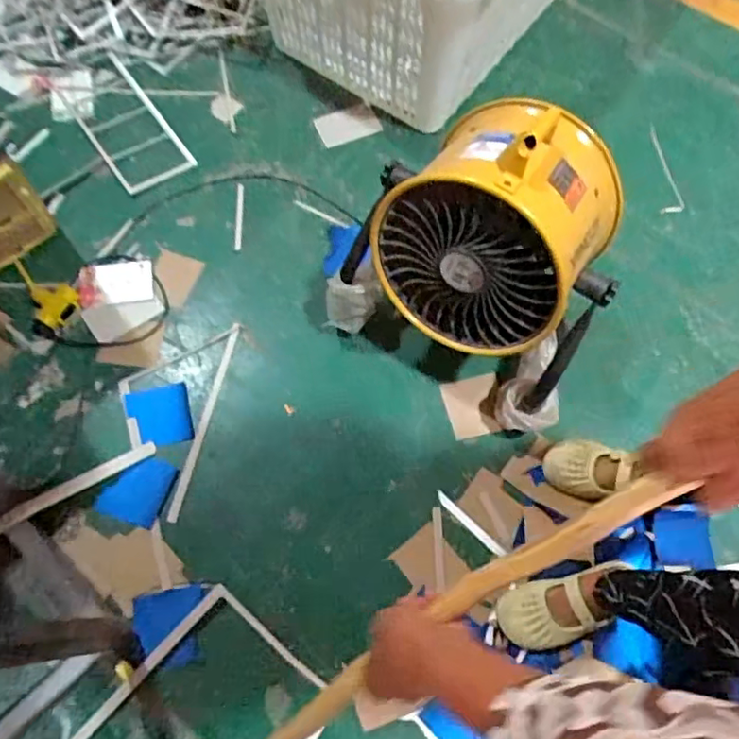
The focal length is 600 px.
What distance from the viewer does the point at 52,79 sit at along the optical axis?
4.583 ft

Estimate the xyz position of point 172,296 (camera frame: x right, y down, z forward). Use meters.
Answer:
(-0.399, -0.148, 1.226)

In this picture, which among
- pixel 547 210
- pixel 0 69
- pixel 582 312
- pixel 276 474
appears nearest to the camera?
pixel 547 210

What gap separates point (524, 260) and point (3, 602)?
95.9cm

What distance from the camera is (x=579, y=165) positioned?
93.2 centimetres

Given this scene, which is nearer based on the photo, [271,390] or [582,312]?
[582,312]

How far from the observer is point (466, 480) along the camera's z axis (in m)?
1.112

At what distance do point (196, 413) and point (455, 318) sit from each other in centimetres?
51.9

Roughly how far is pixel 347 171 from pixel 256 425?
62.9 cm

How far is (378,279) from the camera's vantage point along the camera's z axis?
3.561ft

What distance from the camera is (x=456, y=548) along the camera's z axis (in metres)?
1.061

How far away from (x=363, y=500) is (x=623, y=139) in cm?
103.3

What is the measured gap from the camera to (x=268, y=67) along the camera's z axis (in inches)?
57.32

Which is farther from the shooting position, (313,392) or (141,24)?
(141,24)

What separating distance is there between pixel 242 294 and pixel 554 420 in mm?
658

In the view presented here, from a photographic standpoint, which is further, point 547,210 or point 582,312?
point 582,312

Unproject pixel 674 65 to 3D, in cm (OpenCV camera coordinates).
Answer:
(76.4, -76.2, 151.6)

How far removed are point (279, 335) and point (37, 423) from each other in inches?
18.52

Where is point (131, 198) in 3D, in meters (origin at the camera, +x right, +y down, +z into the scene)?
(-0.518, -0.372, 1.320)

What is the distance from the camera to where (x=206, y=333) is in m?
1.211

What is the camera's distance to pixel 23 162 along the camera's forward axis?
4.341 feet

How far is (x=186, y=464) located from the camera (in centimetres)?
110.9

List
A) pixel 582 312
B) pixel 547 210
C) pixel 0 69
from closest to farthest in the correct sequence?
pixel 547 210 → pixel 582 312 → pixel 0 69
